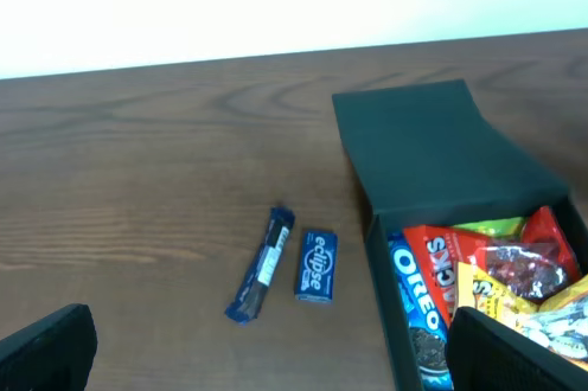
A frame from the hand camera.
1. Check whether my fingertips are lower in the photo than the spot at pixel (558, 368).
no
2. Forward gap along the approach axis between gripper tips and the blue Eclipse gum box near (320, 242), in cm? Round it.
about 30 cm
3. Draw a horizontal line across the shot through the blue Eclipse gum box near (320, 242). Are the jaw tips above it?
no
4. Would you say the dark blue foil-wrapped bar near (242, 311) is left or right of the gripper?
left
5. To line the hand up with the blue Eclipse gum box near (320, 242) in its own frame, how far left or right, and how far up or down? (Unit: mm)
62 mm to the right and 177 mm down
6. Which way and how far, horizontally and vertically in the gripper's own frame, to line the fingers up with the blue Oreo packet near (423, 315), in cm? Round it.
15 cm to the right and 20 cm down
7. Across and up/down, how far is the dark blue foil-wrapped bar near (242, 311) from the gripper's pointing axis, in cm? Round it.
3 cm to the left and 23 cm down
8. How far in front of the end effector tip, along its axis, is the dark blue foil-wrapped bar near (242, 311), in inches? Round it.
about 10 in
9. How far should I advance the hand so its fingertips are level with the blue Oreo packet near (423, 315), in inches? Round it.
about 8 in
